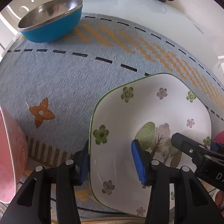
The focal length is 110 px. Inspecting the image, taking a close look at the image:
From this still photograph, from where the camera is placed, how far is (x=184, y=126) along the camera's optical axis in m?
0.136

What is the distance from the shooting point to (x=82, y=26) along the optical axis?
0.157 m

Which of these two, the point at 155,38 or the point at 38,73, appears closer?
the point at 38,73

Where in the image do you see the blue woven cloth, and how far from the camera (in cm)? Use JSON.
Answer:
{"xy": [64, 90], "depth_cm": 13.0}

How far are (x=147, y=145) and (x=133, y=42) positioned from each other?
178 millimetres

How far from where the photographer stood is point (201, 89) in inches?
7.02

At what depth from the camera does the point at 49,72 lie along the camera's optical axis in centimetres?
13.1

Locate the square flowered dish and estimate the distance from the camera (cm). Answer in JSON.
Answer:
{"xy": [151, 110], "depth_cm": 13.2}

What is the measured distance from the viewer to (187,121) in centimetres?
13.5

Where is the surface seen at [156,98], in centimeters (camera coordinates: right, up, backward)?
(5.7, 1.8, -12.7)

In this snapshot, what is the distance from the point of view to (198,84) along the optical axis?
0.179 metres

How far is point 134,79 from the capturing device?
14.9 centimetres

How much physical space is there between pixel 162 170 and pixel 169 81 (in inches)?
4.15

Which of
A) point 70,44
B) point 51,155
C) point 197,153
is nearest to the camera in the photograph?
point 197,153

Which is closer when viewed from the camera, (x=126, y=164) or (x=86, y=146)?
(x=86, y=146)

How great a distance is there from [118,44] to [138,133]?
0.149 m

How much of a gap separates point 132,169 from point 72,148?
0.264 ft

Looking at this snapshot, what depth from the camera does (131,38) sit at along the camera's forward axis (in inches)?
6.56

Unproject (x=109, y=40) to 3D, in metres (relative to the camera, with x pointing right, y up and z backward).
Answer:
(-0.004, 0.128, -0.158)
